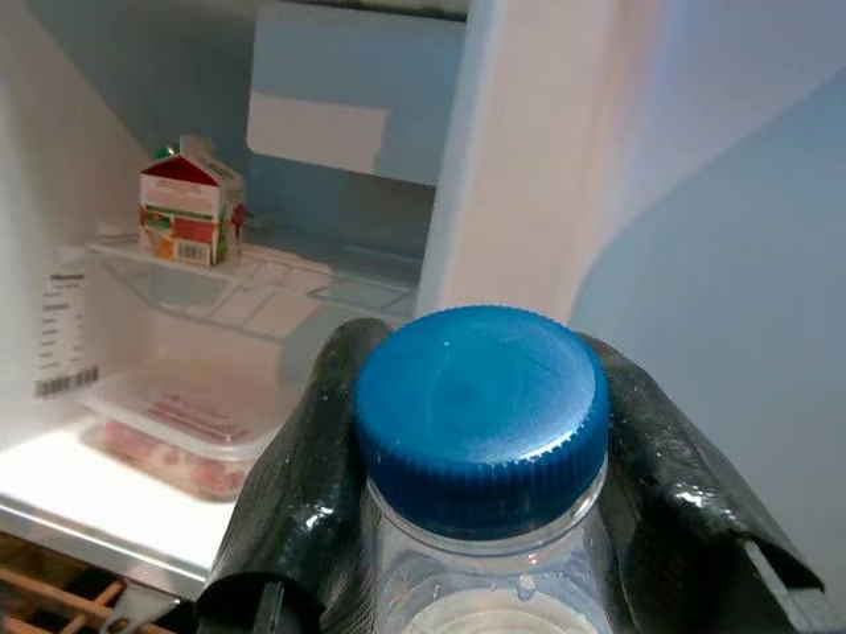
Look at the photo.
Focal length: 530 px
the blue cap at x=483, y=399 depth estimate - 2.5 in
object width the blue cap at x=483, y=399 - 1.2 in
